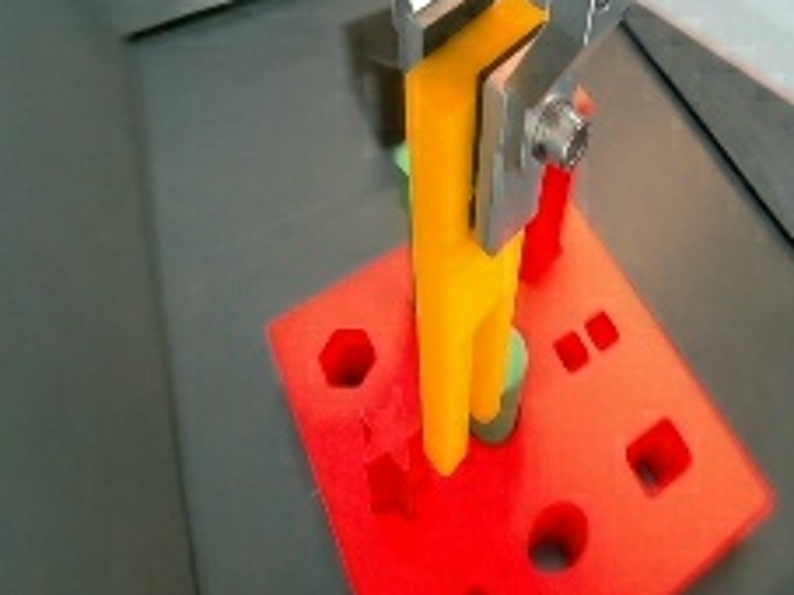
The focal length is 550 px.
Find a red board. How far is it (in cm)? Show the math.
Location: (512, 575)
Edges: (343, 558), (679, 364)
Size in the image = √((679 - 343)² + (558 - 364)²) = 388 px
Actual size ≈ 22.7 cm
Distance from the camera = focal length × actual size / size in the image = 550 × 22.7 / 388 = 32.2 cm
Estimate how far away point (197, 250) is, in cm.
45.8
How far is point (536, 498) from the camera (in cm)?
31.5
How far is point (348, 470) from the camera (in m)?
0.323
